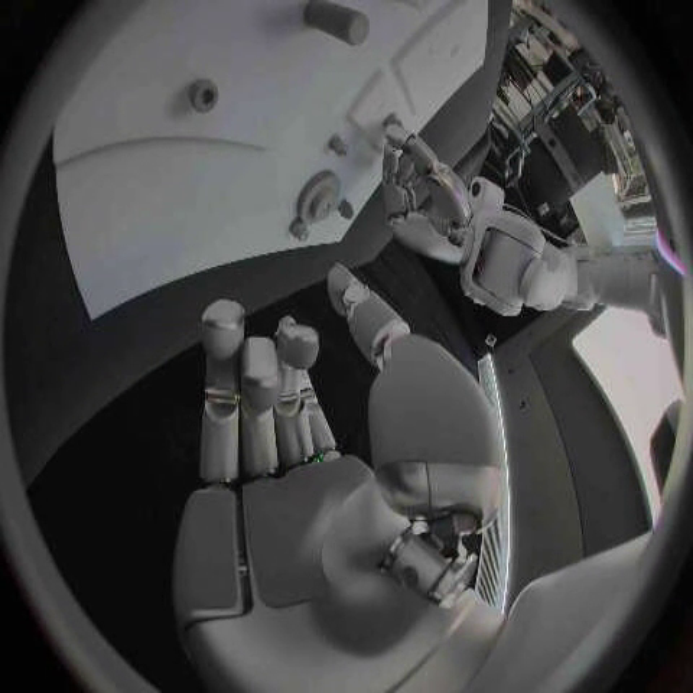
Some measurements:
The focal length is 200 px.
1. Estimate, in the real 3D scene, the distance from the point at (286, 208) to the point at (257, 163).
0.071 m.
2. Estimate, in the real 3D scene, the distance from the point at (241, 160) to the point at (186, 205).
0.049 m.
3. Estimate, in the real 3D scene, the distance from the point at (341, 163) to the point at (277, 273).
0.170 m.
